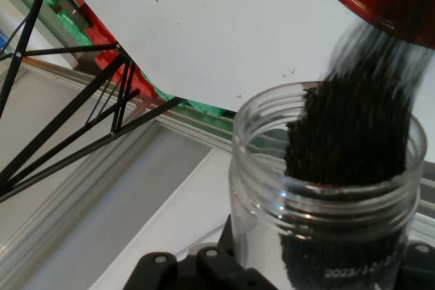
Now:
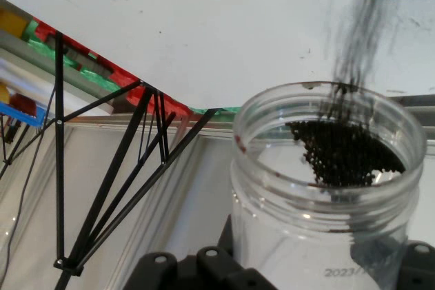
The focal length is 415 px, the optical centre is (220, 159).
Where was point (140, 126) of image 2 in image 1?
[99, 91]
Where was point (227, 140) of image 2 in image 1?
[180, 134]
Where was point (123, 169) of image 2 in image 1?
[65, 128]
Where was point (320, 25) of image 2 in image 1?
[312, 51]
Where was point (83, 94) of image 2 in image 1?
[51, 38]
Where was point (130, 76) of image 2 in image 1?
[108, 36]
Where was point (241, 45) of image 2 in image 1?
[232, 44]
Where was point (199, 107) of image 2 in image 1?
[169, 93]
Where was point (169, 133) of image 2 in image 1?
[126, 108]
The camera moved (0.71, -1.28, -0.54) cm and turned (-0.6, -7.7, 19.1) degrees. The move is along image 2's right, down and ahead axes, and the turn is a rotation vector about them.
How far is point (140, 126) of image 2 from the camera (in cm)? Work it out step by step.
Match in image 1: (99, 91)
Lens distortion: small
With the camera's turn undone = (99, 91) rotated by (0.6, 7.7, -19.1) degrees = (141, 122)
Shift in y = 122 − 126 = -4 px, too small to triangulate
Depth by eye ≈ 148.3 cm
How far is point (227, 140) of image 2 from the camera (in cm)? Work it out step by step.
Match in image 1: (180, 134)
Lens distortion: small
With the camera's turn undone = (180, 134) rotated by (0.6, 7.7, -19.1) degrees = (228, 135)
Shift in y = 135 − 140 = -5 px, too small to triangulate
Depth by eye ≈ 105.2 cm
